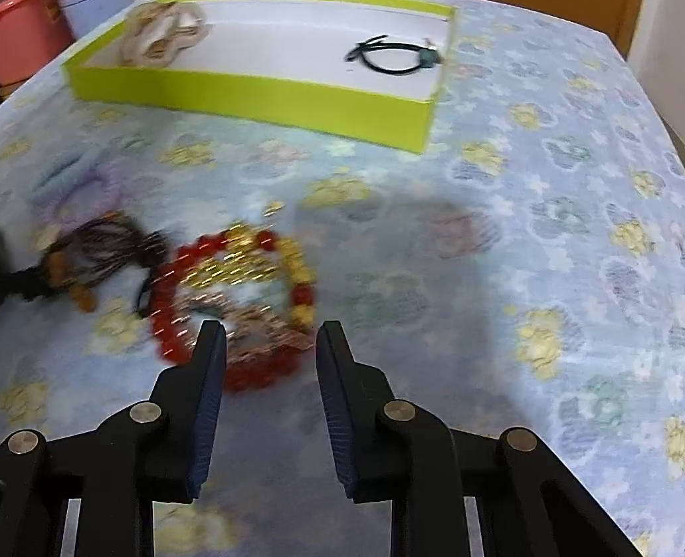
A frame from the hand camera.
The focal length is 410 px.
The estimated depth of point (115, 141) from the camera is 21.7 cm.
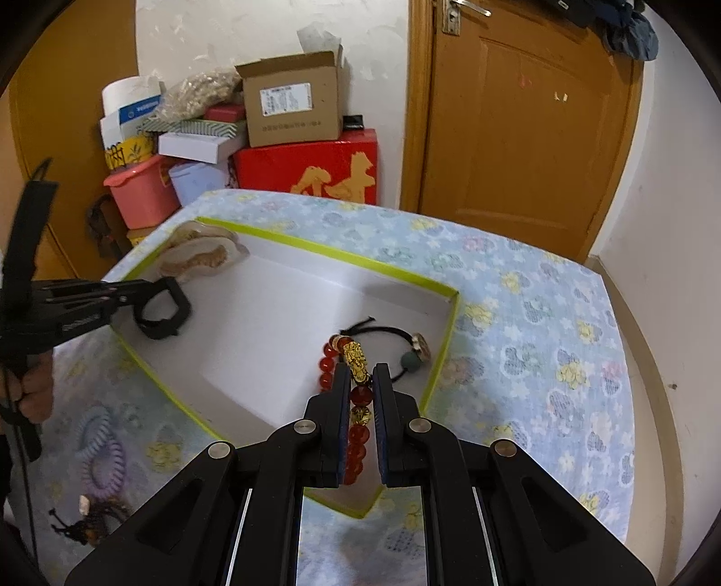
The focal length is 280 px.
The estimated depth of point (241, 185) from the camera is 69.7 cm.
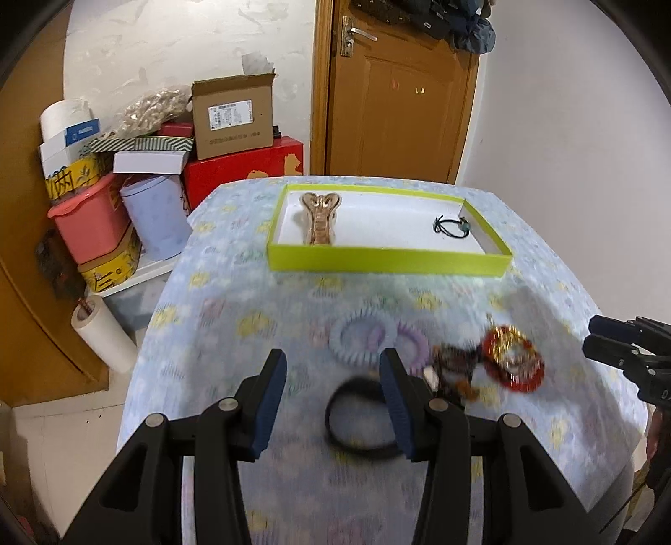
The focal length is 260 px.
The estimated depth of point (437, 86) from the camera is 86.8 cm.
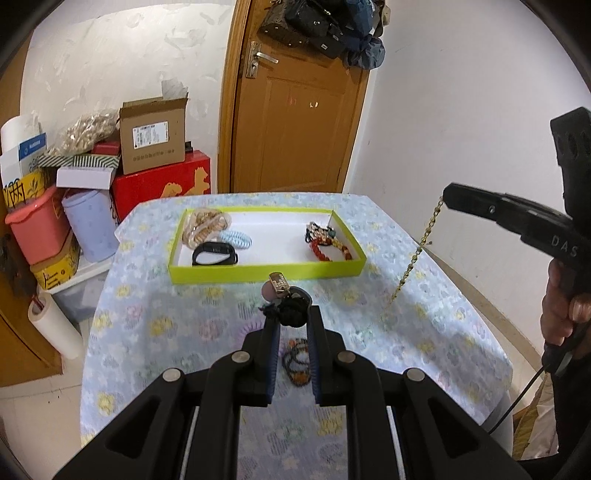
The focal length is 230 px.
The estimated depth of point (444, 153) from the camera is 97.0 cm.
